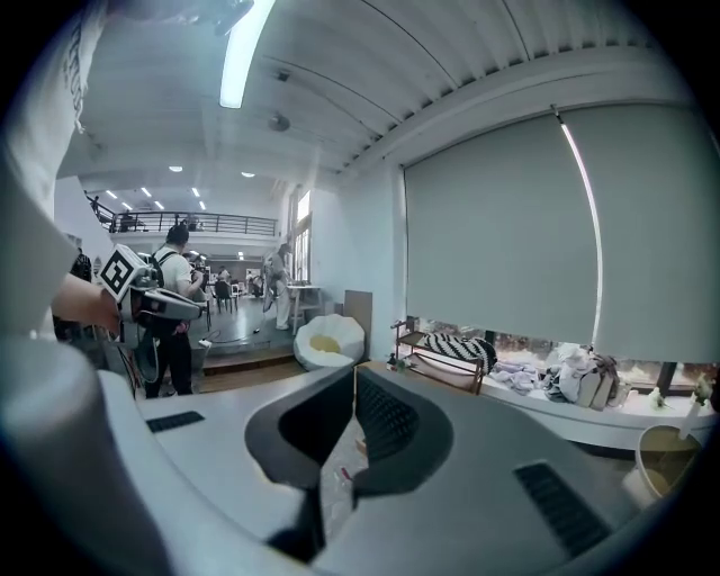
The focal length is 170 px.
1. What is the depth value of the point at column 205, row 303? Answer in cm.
231.9 cm, roughly.
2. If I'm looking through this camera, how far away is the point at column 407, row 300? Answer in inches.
It's about 75.0 in away.
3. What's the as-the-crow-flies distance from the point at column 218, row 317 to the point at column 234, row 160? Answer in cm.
300.6 cm or so.
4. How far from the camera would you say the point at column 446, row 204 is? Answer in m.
Estimated at 1.473 m.
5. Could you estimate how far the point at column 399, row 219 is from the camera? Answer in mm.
The point at column 399, row 219 sits about 1849 mm away.
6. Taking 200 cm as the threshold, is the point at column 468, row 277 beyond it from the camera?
No
